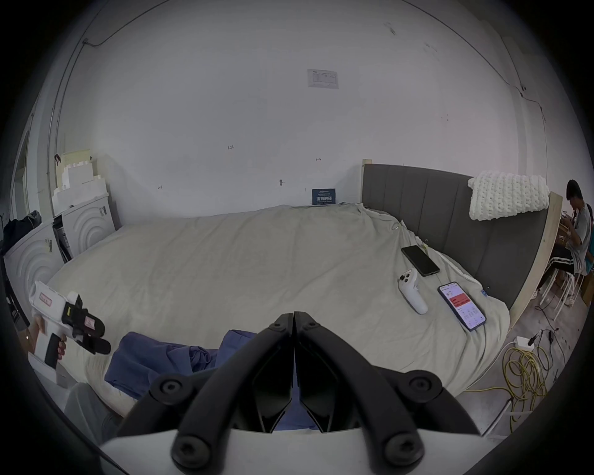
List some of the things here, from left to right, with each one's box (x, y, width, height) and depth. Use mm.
1. dark blue sign: [312, 189, 24, 16], 1270 mm
2. white handheld controller: [398, 269, 30, 46], 375 mm
3. smartphone: [402, 245, 38, 32], 454 mm

